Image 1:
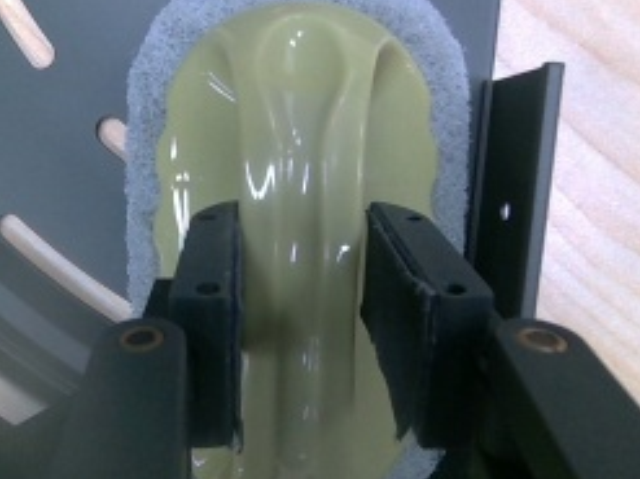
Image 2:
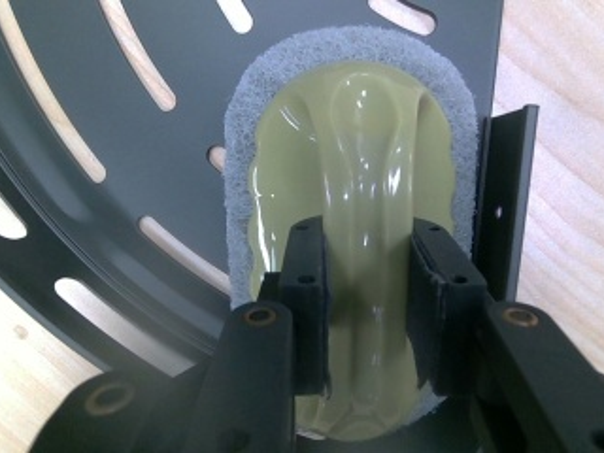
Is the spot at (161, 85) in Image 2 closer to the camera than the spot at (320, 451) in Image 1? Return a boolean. false
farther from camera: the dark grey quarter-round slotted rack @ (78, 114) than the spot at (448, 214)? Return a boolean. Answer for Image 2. true
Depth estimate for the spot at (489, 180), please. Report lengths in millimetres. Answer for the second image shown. ~127 mm
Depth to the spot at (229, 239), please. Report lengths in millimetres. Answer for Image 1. ~88 mm
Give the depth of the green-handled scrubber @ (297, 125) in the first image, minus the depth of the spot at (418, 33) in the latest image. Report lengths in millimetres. -51 mm
